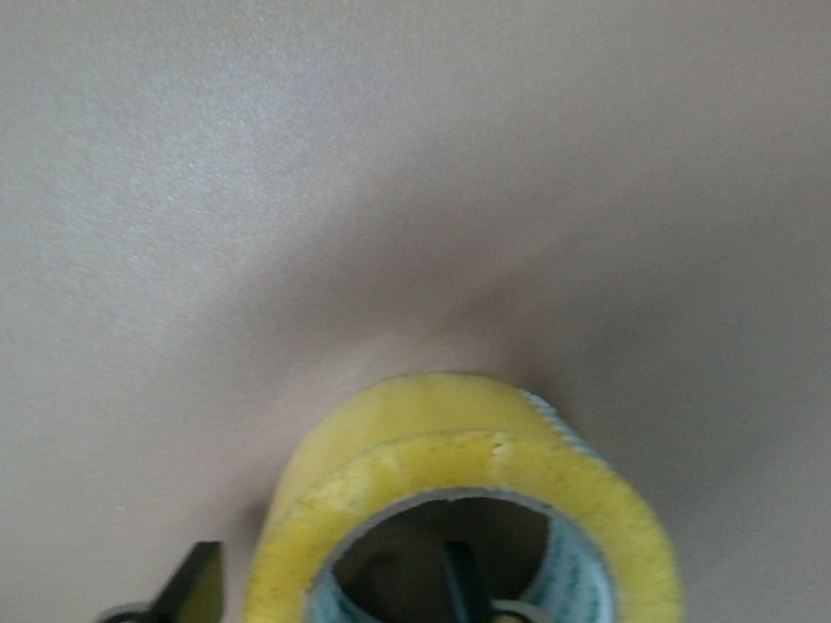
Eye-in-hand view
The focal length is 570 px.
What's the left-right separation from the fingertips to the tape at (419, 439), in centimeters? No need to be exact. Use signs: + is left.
-2
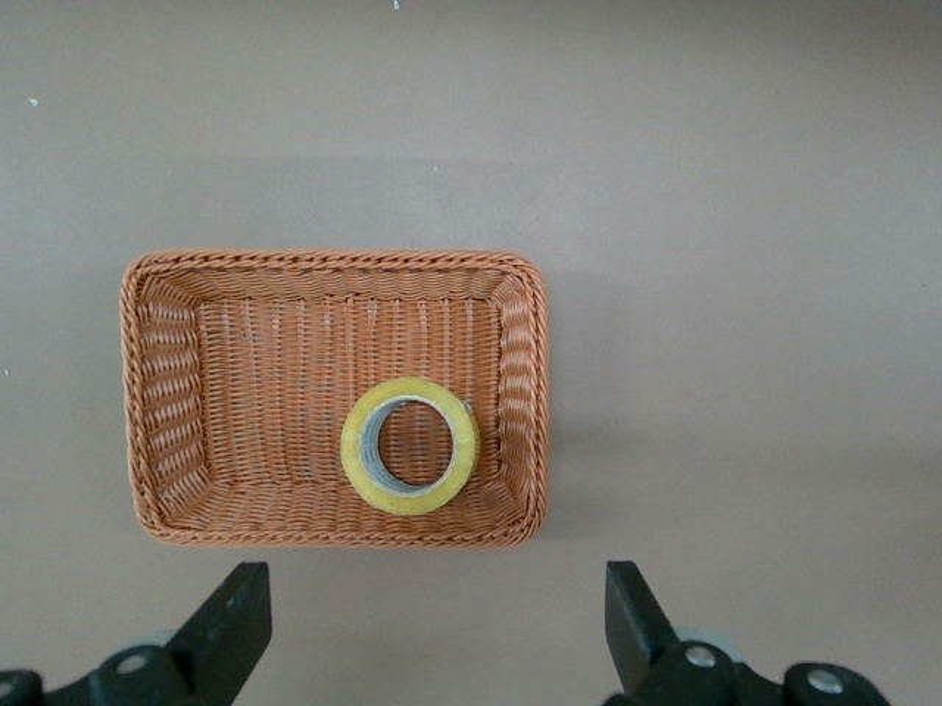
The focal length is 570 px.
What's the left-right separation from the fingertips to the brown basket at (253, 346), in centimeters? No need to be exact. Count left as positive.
+19
